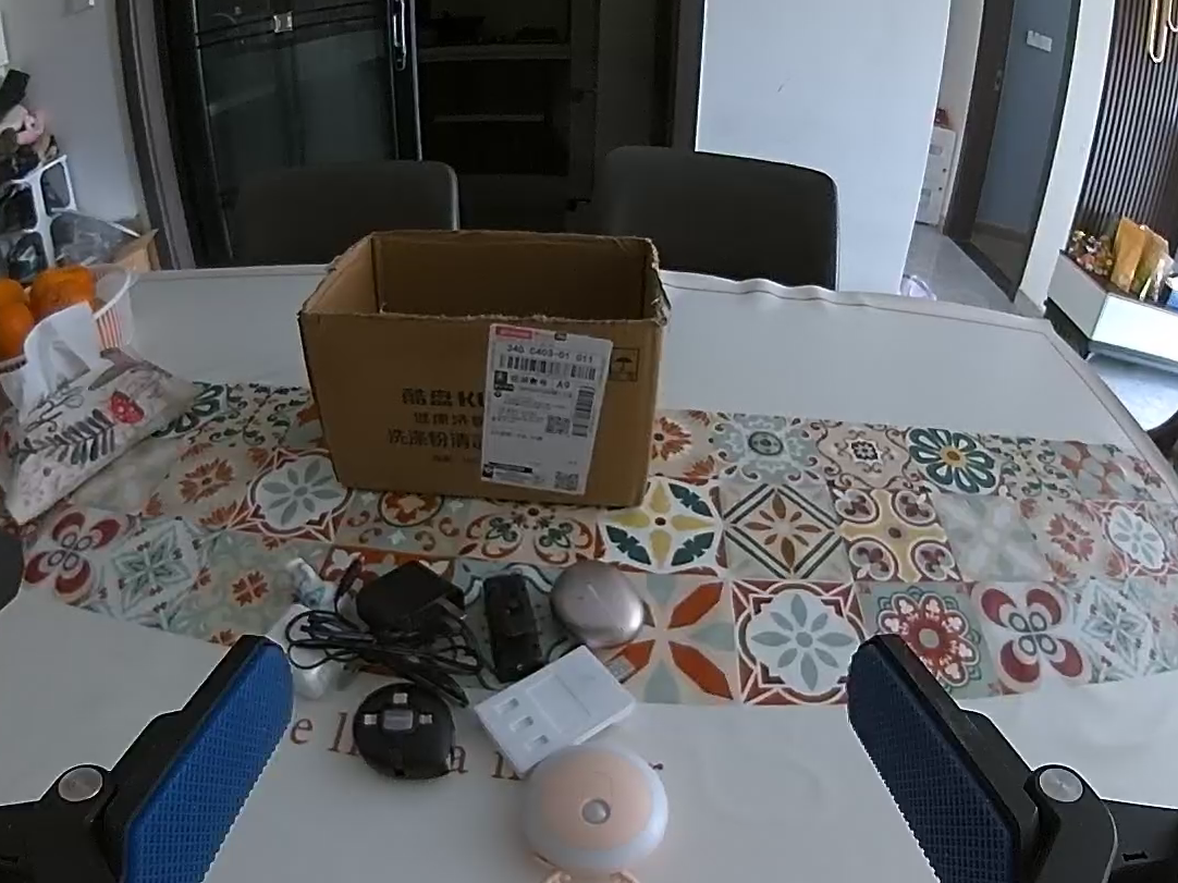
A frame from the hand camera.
Is it wrong to say that the black round disc sits left of the grey oval mouse from the camera's point of view?
(A) no
(B) yes
A

If a scanner swept across the photo starting from its right edge, which would it reach first, the grey oval mouse or the black round disc?
(A) the black round disc
(B) the grey oval mouse
B

Cutting away the image from the top down, is the pink round lamp gone before the grey oval mouse?
(A) no
(B) yes
A

